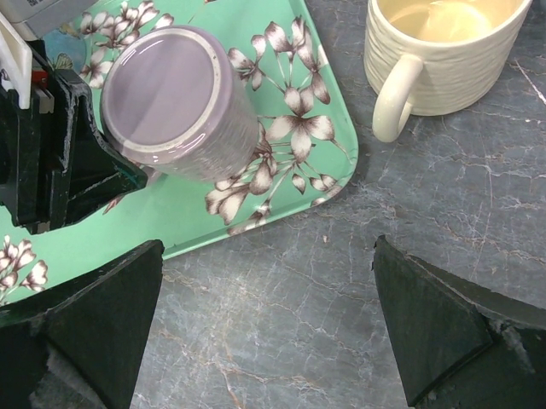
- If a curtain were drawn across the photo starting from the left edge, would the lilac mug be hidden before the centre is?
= yes
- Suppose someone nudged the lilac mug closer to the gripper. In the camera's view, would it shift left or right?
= right
